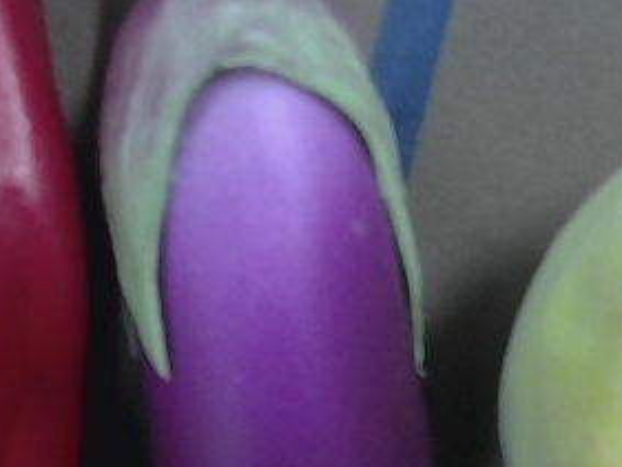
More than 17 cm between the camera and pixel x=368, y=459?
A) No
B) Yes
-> A
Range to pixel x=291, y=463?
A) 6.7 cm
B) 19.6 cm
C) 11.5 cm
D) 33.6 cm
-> C
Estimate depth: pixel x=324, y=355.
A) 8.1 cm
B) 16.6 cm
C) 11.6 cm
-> C
